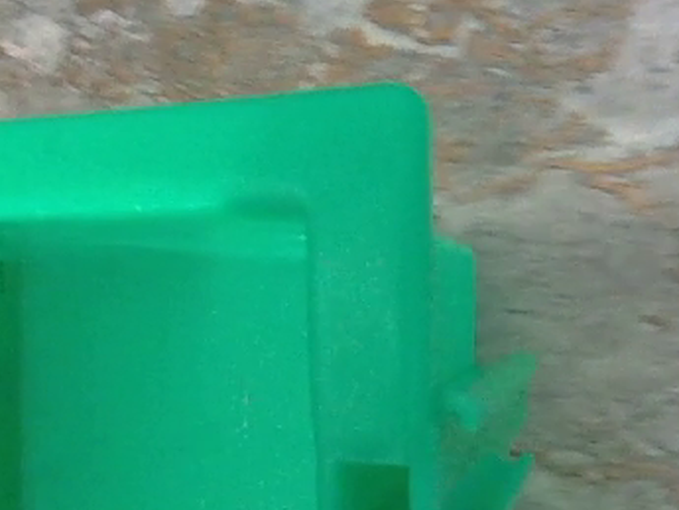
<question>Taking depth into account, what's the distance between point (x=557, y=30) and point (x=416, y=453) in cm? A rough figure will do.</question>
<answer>approx. 11 cm</answer>
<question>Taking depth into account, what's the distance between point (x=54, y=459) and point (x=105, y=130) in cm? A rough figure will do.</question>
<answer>approx. 12 cm</answer>
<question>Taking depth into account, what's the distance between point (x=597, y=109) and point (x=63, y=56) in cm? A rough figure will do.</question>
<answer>approx. 12 cm</answer>
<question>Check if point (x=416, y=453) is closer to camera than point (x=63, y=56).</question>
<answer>yep</answer>
